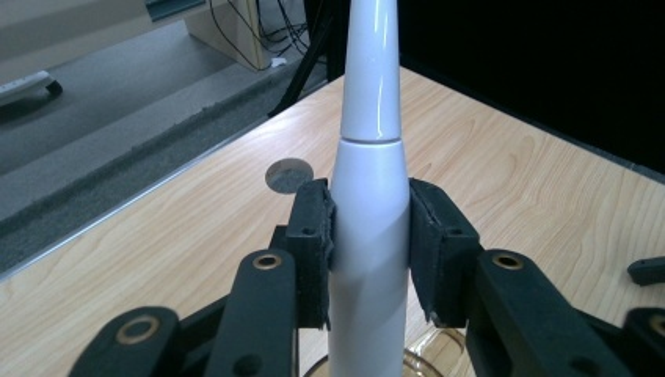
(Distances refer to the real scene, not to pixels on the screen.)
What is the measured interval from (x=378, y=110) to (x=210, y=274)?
24.5 centimetres

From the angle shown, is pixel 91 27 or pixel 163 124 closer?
pixel 91 27

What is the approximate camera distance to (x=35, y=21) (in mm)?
936

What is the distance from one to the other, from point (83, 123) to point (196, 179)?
1338 mm

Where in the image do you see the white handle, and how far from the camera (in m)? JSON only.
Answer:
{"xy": [372, 236], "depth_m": 0.084}

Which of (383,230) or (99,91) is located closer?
(383,230)

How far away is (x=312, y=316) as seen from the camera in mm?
77

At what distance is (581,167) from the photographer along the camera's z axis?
1.169 ft

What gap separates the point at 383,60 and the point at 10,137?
175.6 cm

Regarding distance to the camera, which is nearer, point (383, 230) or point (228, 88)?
point (383, 230)

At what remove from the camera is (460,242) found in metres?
0.07

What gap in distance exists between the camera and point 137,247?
0.30 m

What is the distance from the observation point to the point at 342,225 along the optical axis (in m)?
0.09

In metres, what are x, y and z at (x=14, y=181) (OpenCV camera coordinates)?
(-1.090, -0.025, 1.158)

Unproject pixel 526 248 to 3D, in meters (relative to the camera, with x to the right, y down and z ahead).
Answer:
(0.168, 0.052, 0.294)

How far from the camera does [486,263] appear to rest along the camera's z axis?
6.9 centimetres

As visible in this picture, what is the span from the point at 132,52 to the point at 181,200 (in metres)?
1.74

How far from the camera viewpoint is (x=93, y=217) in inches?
41.94
